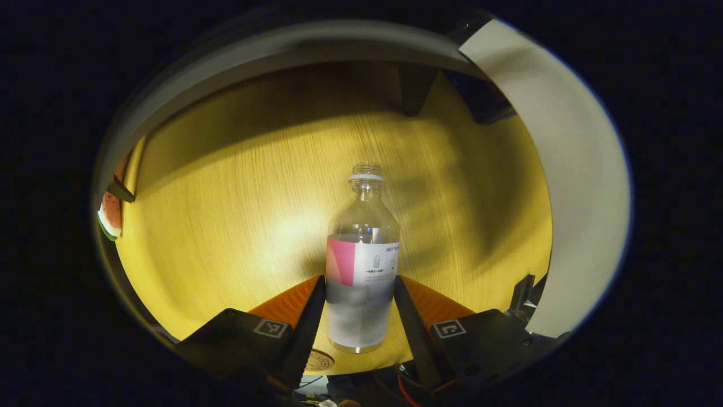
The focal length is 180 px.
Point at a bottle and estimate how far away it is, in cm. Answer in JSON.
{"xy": [362, 241], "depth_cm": 12.3}
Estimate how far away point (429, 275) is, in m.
0.185
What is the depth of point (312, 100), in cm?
17.6
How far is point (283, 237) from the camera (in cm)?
16.9
